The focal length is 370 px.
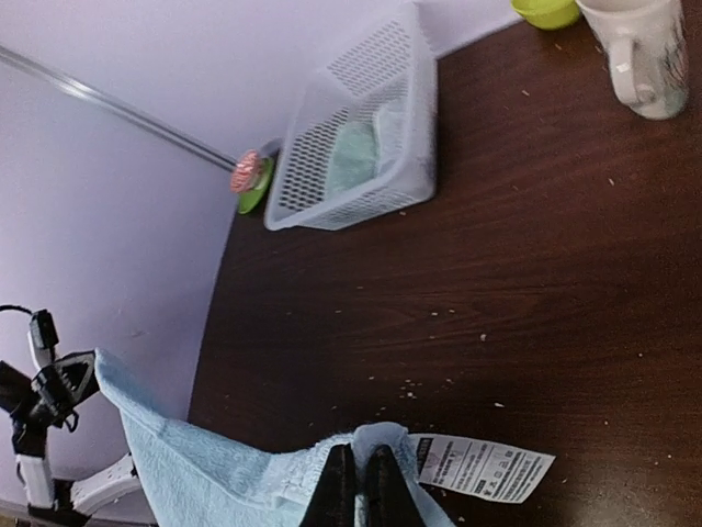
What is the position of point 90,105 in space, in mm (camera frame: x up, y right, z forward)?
(402, -689, 734)

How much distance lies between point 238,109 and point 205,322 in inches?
21.14

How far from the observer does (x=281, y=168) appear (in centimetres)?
55.5

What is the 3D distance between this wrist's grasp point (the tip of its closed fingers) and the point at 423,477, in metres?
0.287

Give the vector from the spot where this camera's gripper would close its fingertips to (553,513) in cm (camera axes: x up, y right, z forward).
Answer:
(-15.1, 15.9, 13.4)

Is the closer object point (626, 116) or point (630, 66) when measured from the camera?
point (630, 66)

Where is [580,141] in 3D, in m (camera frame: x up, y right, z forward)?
(0.124, 0.231, 0.323)

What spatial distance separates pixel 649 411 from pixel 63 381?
0.651 metres

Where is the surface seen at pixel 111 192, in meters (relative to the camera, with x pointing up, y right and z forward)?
(0.168, -0.600, 0.765)

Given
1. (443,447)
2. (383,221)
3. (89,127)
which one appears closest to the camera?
(443,447)

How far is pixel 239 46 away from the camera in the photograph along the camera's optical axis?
0.617 m

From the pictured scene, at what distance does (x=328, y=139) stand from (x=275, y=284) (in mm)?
269

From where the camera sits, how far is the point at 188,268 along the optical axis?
88.6 cm

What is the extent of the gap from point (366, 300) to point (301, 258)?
0.191 m

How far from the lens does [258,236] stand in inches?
30.62

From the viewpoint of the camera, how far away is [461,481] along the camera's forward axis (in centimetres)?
29.2

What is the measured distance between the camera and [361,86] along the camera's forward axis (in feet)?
2.096

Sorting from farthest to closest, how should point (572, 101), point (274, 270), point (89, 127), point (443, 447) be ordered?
point (89, 127) → point (274, 270) → point (572, 101) → point (443, 447)

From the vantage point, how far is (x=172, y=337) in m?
0.825

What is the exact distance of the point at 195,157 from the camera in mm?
946

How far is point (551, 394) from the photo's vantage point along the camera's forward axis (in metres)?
0.272

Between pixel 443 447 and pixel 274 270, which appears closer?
pixel 443 447

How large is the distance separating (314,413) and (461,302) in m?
0.252

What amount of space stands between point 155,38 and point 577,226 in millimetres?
808

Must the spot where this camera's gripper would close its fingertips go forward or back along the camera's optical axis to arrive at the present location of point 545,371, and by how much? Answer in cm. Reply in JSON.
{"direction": "forward", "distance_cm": 19.1}

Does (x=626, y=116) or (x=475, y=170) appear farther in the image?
(x=475, y=170)

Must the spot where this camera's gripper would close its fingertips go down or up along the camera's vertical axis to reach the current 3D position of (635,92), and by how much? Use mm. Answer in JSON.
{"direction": "up", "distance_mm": 177}
